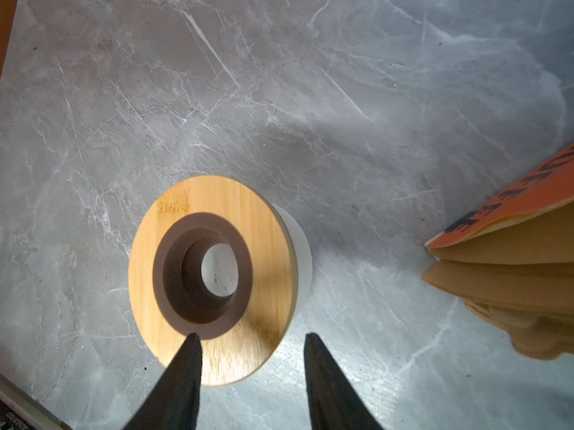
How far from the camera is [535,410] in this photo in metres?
0.168

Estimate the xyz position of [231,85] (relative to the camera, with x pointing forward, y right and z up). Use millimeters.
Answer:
(241, -58, 126)

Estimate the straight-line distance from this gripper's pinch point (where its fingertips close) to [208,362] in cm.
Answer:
3.8

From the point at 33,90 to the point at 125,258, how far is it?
13.24 inches

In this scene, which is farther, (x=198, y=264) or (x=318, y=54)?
(x=318, y=54)

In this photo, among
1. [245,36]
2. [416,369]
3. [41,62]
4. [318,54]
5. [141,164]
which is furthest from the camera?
[41,62]

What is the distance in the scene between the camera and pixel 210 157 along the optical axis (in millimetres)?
240

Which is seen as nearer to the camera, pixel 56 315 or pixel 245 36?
pixel 245 36

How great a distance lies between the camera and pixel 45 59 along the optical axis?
335mm

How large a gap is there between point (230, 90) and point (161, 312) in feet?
0.677

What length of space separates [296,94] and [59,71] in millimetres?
383

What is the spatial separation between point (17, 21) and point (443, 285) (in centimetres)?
72.6

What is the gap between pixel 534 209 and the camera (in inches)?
4.85

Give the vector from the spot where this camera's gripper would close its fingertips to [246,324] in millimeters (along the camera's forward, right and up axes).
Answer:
(19, -6, 0)

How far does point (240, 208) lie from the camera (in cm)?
11.9

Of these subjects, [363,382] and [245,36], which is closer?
[363,382]

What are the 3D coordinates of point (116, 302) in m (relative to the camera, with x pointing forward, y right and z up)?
(0.255, -0.195, -0.094)

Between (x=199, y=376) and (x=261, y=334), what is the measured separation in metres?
0.034

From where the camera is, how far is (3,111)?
0.357m

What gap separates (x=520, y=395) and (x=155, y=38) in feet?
1.462

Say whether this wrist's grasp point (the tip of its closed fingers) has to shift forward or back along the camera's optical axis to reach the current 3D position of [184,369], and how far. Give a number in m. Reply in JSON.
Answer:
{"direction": "back", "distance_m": 0.024}

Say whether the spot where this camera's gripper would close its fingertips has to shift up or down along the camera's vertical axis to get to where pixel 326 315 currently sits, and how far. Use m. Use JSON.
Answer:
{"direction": "down", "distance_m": 0.027}

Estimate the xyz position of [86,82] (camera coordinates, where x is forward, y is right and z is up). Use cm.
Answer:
(30.2, -28.2, 17.6)

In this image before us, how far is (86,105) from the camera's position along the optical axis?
0.298m

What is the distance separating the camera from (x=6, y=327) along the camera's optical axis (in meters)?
0.302

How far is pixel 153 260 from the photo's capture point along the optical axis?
0.423ft

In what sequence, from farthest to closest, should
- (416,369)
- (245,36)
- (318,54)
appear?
1. (245,36)
2. (318,54)
3. (416,369)
